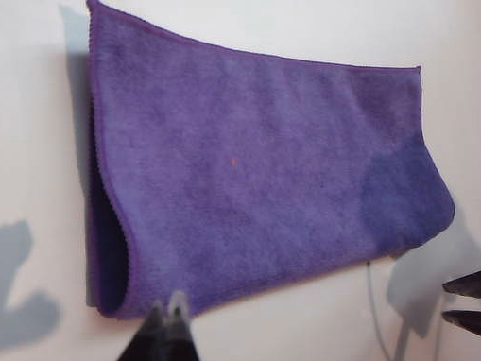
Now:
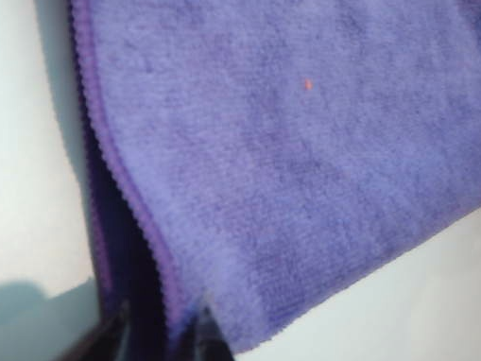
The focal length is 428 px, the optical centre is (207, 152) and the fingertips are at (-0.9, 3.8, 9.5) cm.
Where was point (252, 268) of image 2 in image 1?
[185, 270]
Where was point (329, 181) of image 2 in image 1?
[243, 224]
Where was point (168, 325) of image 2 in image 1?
[128, 290]
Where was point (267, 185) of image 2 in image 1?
[199, 221]
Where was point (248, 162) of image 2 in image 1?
[187, 205]
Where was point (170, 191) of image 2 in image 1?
[139, 213]
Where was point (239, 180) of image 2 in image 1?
[181, 215]
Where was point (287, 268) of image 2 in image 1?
[206, 273]
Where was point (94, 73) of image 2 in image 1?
[102, 145]
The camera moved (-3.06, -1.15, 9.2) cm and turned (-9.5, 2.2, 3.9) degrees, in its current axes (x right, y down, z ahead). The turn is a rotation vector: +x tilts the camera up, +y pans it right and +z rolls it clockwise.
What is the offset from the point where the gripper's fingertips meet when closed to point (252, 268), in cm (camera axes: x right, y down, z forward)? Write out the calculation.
Same point in image 1: (185, 270)
Lens distortion: small
With the camera's turn undone = (185, 270) rotated by (9.5, -2.2, -3.9) degrees = (175, 198)
Shift in x = 175 - 252 = -77 px
Pixels from centre = 175 - 207 = -32 px
Depth = (focal length · move right - pixels from centre · move ahead) / shift = (428 · (-3.06) - (-32) · 9.2) / (-77) = (-1309.68 - (-294.4)) / (-77) = -1015.28 / (-77) = 13.2 cm
Right of the camera = (x - centre x) · depth / focal length = (252 - 207) · 13.2 / 428 = 1.4 cm
Down from the camera = (y - centre y) · depth / focal length = (268 - 152) · 13.2 / 428 = 3.6 cm
From the fingertips = (right, down, depth) - fingertips = (1.4, 3.6, 13.2) - (-0.9, 3.8, 9.5) = (2.3, -0.2, 3.7) cm
Between the fingers? no
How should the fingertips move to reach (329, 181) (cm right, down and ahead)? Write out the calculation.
Same point in image 1: (243, 224)
Lens distortion: small
With the camera's turn undone = (243, 224) rotated by (9.5, -2.2, -3.9) degrees = (228, 150)
Shift in x = 228 - 329 = -101 px
Pixels from centre = 228 - 207 = 21 px
Depth = (focal length · move right - pixels from centre · move ahead) / shift = (428 · (-3.06) - 21 · 9.2) / (-101) = (-1309.68 - 193.2) / (-101) = -1502.88 / (-101) = 14.9 cm
Right of the camera = (x - centre x) · depth / focal length = (329 - 207) · 14.9 / 428 = 4.2 cm
Down from the camera = (y - centre y) · depth / focal length = (181 - 152) · 14.9 / 428 = 1.0 cm
From the fingertips = (right, down, depth) - fingertips = (4.2, 1.0, 14.9) - (-0.9, 3.8, 9.5) = (5.1, -2.8, 5.4) cm
Between the fingers? no
